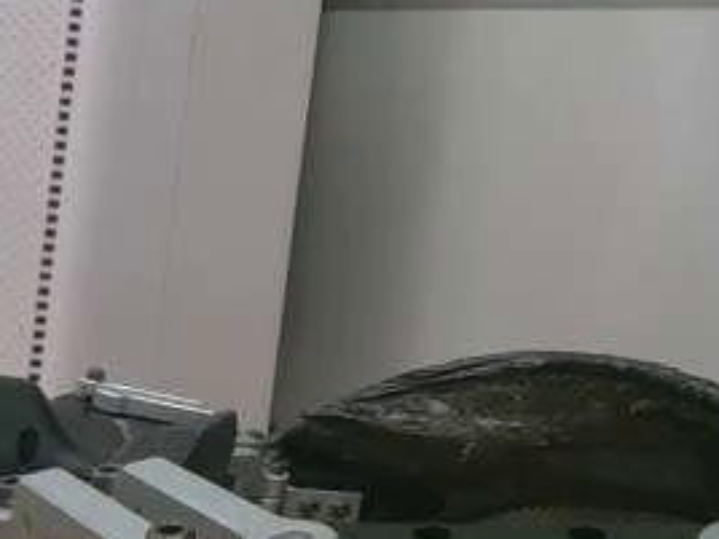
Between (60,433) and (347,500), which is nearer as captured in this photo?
(60,433)

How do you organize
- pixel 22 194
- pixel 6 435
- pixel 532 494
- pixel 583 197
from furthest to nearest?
pixel 583 197, pixel 22 194, pixel 532 494, pixel 6 435

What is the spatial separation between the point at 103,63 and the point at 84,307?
233mm

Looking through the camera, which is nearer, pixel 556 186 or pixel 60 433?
pixel 60 433

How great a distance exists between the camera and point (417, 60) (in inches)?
55.09

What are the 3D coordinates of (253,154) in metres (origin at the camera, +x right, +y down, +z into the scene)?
(-0.113, -0.125, 1.135)

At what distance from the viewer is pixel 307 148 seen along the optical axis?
156.3 centimetres

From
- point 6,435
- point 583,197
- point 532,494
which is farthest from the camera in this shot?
point 583,197

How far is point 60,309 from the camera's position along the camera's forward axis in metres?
1.02

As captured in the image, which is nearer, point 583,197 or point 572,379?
point 572,379

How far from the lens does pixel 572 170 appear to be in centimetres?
121.4

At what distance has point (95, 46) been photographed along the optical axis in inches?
38.96

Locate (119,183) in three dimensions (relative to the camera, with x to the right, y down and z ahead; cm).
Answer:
(-23.0, -8.4, 102.5)

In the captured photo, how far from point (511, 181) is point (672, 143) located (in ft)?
0.75

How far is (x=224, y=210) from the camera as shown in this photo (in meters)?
1.12

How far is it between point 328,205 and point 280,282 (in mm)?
364

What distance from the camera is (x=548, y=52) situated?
123.9 centimetres

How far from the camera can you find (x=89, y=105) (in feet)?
3.27

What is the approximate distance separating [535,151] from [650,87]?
173mm

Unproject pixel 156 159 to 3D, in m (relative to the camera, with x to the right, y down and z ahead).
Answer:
(-0.199, -0.110, 1.049)

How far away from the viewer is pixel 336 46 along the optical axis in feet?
4.97

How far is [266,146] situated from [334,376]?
0.48m

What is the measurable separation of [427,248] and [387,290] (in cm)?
9.6
